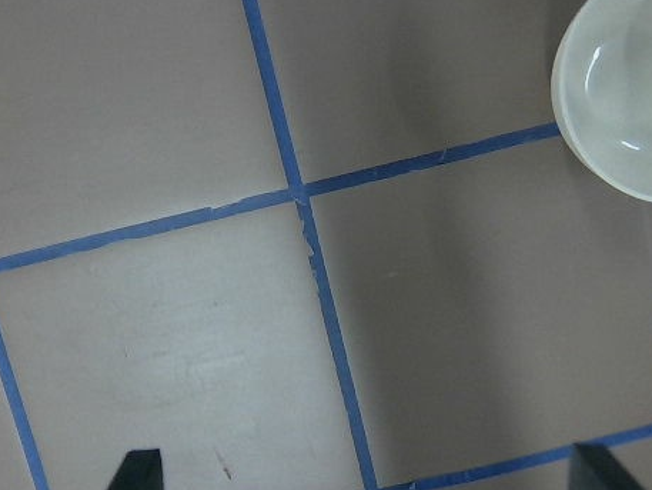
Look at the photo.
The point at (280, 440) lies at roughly 49.6 centimetres from the camera.
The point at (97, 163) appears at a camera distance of 45.8 centimetres.
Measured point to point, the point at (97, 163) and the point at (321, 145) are 15.7 centimetres apart.
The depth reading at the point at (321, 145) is 46.0 centimetres.
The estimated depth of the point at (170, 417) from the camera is 49.1 centimetres.
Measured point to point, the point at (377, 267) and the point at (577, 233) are 14.4 centimetres apart.
